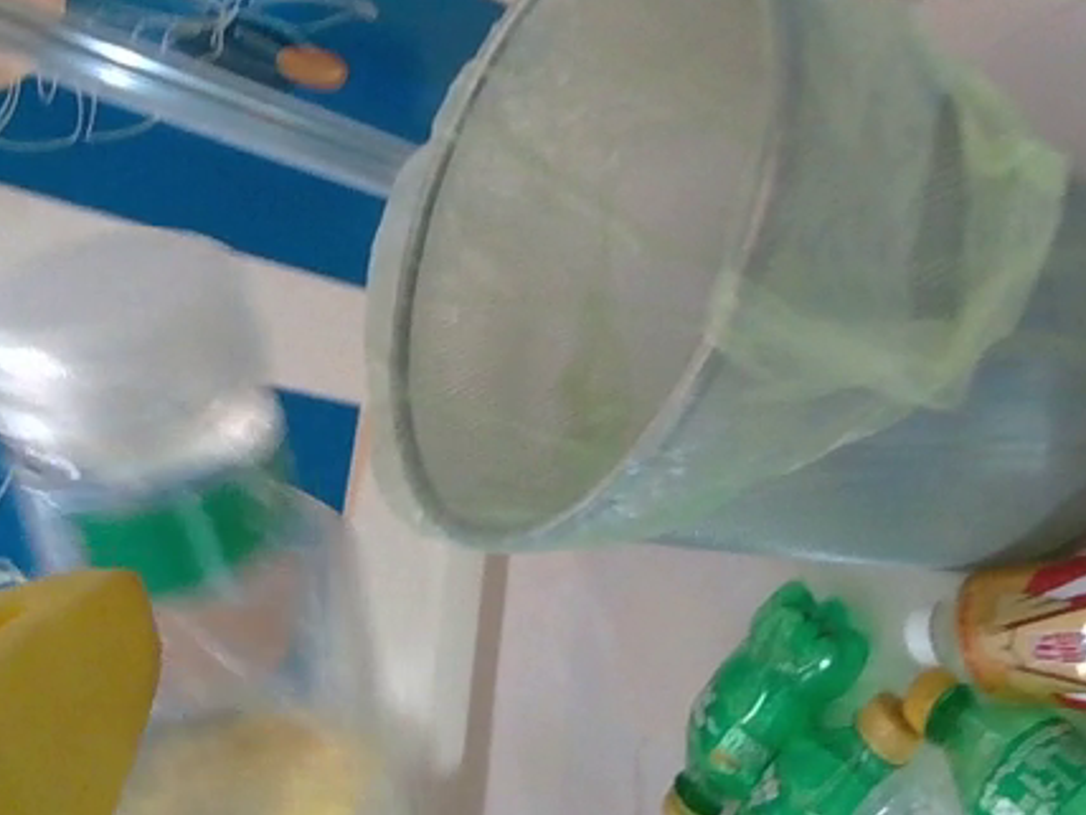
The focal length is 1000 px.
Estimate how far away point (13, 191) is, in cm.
77.1
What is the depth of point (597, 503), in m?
0.300
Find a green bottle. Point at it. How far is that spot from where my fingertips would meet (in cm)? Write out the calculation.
Where the fingertips would meet: pixel (648, 623), depth: about 9.4 cm
Green bottle: pixel (800, 658), depth: about 51.9 cm
Ahead = object depth - fingertip depth = 51.9 - 9.4 = 42.5 cm
Right of the fingertips: about 8.5 cm
Down from the fingertips: about 17.1 cm
Total distance = sqrt(ahead^2 + right^2 + down^2) = sqrt(42.5^2 + 8.5^2 + 17.1^2) = 46.6 cm
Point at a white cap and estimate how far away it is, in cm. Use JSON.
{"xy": [919, 628], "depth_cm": 47.2}
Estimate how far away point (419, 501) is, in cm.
38.8
